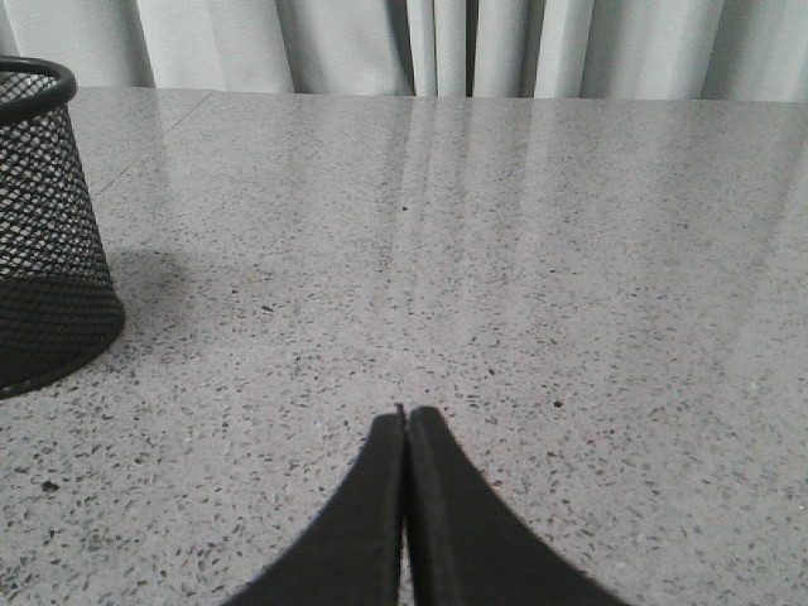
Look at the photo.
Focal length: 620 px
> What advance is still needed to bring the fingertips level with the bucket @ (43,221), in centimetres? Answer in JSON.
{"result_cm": 10.6}
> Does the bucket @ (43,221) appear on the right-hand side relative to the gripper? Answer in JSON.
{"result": false}
